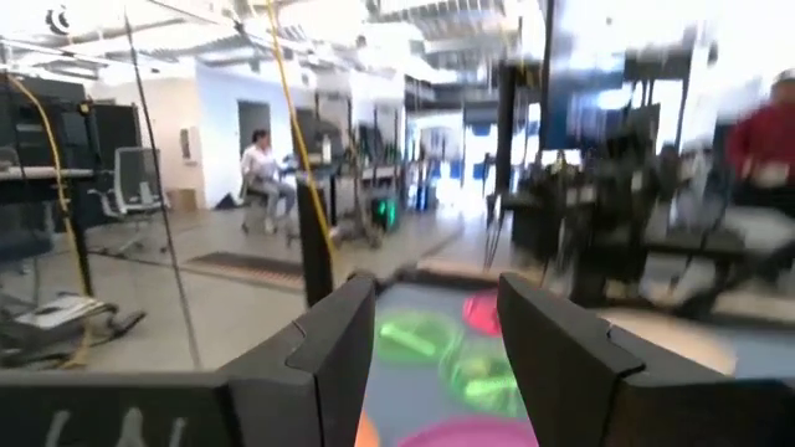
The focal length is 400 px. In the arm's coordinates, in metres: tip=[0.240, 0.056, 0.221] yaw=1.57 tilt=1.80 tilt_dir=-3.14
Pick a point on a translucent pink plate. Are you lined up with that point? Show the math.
Translucent pink plate: pixel (460, 428)
Spot straight below the gripper: below the picture
Offset right in the picture ≈ 0.047 m
Offset up in the picture ≈ 0.242 m
Picture right, in the arm's axes = (cos(yaw), sin(yaw)) = (cos(1.57), sin(1.57)) = (0.001, 1.000)
Picture up, in the arm's axes = (-sin(yaw), cos(yaw)) = (-1.000, 0.001)
Move = offset right × picture right + offset up × picture up = 0.047 × (0.001, 1.000) + 0.242 × (-1.000, 0.001) = (-0.242, 0.047) m
Goal = tip + move = (0.240, 0.056) + (-0.242, 0.047) = (-0.002, 0.103) m
Distance to move = √((-0.242)² + 0.047²) = 0.247 m
Lined up (within 0.02 m)? 0.247 ≥ 0.02, so no
